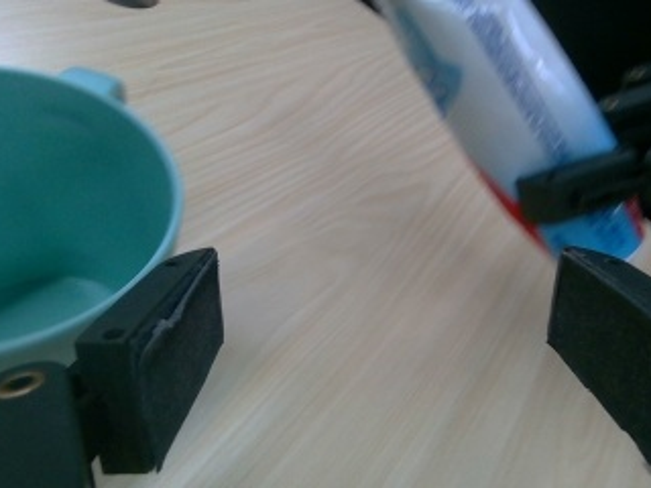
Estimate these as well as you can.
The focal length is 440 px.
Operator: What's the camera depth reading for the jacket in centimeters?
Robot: No jacket in view, so I can't say.
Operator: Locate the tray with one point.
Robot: The camera can't see the tray from here.
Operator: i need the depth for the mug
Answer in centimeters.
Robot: 15.8 centimetres
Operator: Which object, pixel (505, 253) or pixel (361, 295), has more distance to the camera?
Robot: pixel (505, 253)
